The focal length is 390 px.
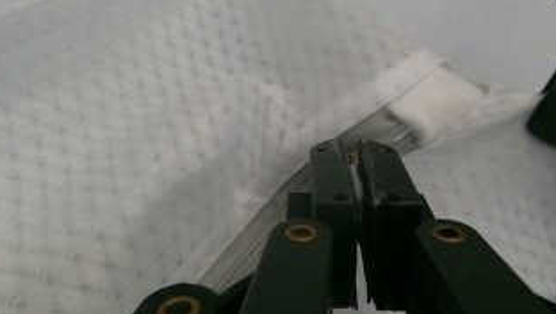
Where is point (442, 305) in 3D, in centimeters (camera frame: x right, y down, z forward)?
(2.4, 2.2, 5.5)

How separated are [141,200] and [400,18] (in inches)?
6.95

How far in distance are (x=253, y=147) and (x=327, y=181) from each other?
52 millimetres

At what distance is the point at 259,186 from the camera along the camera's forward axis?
12.4cm

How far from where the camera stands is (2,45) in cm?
13.7

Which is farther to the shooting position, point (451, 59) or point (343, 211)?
point (451, 59)

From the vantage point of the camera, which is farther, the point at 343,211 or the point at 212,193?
the point at 212,193

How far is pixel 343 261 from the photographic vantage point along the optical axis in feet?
0.249

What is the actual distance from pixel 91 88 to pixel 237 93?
50 mm

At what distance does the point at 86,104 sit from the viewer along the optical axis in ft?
0.447

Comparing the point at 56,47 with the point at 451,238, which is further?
the point at 56,47

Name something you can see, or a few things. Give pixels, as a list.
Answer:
- mesh [114, 132]

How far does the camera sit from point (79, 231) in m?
0.119

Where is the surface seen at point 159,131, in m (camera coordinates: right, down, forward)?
(-0.040, -0.009, 0.138)

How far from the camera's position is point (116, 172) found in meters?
0.128

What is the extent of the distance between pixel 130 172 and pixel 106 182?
1.2cm

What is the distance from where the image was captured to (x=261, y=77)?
15.9 cm

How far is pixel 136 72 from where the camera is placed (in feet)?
0.479
